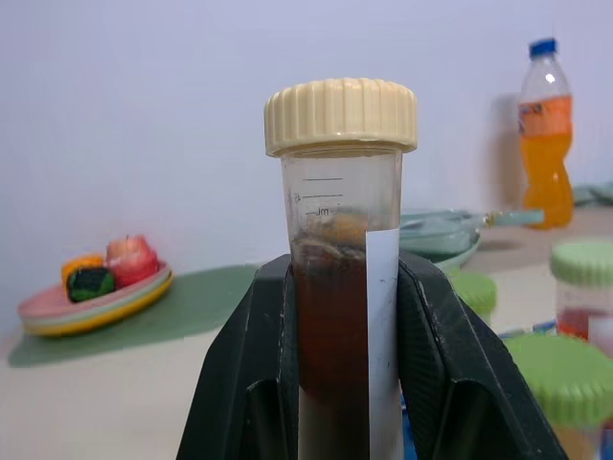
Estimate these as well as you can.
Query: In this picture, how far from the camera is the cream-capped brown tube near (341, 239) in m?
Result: 0.075 metres
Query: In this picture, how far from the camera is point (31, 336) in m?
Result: 0.508 metres
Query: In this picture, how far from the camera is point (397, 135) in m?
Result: 0.073 metres
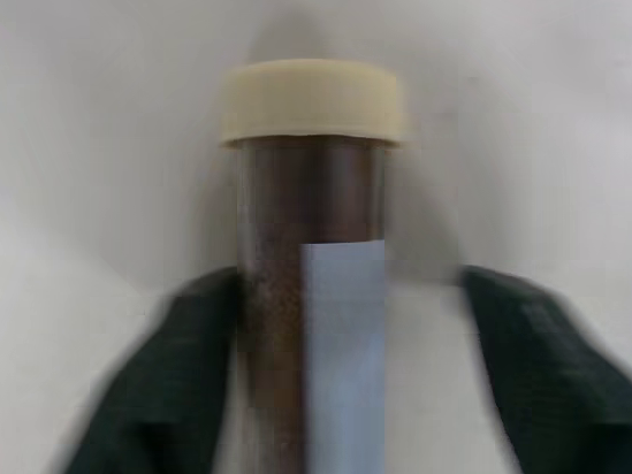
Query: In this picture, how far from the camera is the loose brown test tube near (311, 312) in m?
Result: 0.083 metres
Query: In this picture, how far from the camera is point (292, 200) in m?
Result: 0.081 metres
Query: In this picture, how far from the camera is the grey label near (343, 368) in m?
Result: 0.085 metres
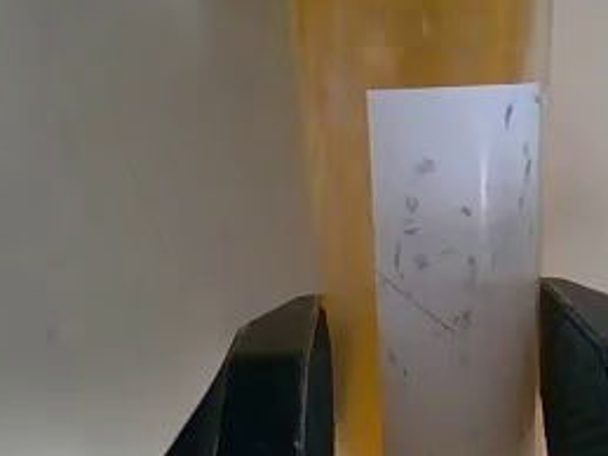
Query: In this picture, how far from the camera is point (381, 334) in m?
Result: 0.090 metres
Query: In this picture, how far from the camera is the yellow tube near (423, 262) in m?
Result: 0.087 metres
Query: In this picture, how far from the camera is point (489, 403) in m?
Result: 0.091 metres
